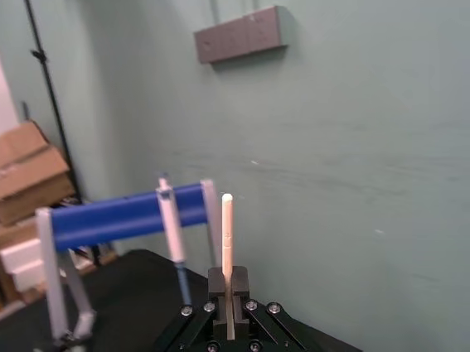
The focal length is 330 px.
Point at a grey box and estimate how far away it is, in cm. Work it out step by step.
Position in the image: (239, 35)
Edge pixels: (237, 18), (246, 55)
Span in pixels = sqrt((246 - 237)**2 + (55 - 18)**2) = 38 px
Physical span ~ 9.0 cm
Depth = focal length * physical span / span in pixels = 330 * 9.0 / 38 = 78.2 cm
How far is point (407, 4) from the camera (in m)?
0.574
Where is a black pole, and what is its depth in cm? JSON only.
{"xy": [37, 55], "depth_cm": 103.9}
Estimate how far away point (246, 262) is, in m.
1.059
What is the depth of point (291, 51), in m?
0.750
